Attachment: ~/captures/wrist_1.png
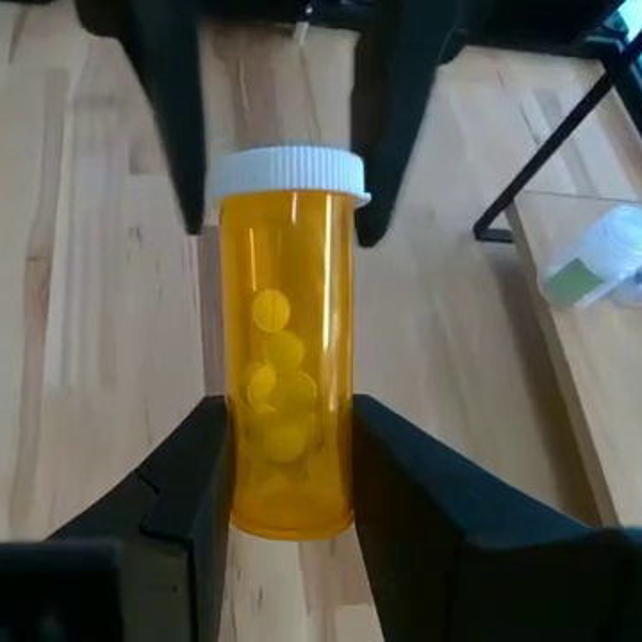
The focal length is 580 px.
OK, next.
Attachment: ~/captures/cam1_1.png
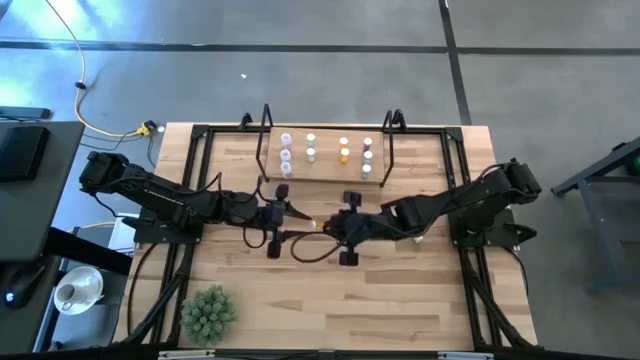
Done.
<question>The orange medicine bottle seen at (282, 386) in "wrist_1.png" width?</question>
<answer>2.2 cm</answer>
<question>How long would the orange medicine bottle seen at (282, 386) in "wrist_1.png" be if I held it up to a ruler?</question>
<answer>6.5 cm</answer>
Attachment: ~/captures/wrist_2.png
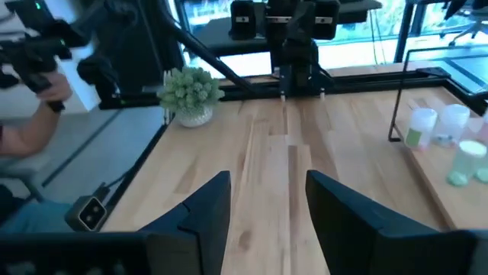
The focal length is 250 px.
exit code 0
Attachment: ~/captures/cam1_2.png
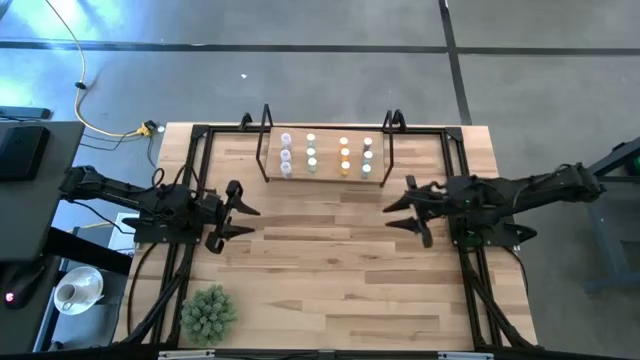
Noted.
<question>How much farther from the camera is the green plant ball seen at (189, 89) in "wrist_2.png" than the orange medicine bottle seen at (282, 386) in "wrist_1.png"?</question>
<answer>46.5 cm</answer>
